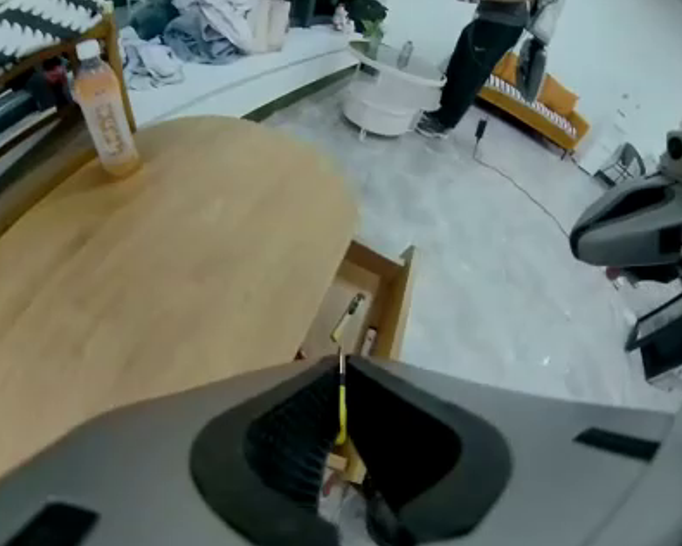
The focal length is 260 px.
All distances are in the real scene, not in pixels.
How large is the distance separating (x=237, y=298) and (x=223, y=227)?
0.12 meters

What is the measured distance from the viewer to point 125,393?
23.4cm

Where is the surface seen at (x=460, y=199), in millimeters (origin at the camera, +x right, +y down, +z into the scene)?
(670, -398, 1344)

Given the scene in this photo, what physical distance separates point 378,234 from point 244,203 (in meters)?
0.74

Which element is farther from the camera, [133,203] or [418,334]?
[418,334]

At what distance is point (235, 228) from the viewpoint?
37.0 centimetres

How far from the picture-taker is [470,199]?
1.37 metres

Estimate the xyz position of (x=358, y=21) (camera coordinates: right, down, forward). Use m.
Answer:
(0.137, -1.998, 1.515)

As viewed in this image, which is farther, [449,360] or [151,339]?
[449,360]

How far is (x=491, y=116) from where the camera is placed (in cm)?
230.7

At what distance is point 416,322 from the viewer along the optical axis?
91.0 cm

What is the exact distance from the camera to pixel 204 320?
0.980 feet

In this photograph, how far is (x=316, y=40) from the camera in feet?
4.07

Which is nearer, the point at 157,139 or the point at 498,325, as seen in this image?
the point at 157,139

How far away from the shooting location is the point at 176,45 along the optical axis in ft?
2.31

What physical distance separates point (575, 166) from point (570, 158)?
129mm

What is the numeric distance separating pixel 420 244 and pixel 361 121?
0.82m

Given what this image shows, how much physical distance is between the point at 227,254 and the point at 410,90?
1.32 meters

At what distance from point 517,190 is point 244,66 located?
186.7 cm

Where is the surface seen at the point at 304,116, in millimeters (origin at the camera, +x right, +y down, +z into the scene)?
(-227, -949, 1408)

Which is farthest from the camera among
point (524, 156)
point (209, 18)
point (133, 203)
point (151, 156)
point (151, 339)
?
point (524, 156)

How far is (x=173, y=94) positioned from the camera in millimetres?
679

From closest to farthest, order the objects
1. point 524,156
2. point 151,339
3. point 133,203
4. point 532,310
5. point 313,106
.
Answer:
point 151,339
point 133,203
point 532,310
point 313,106
point 524,156
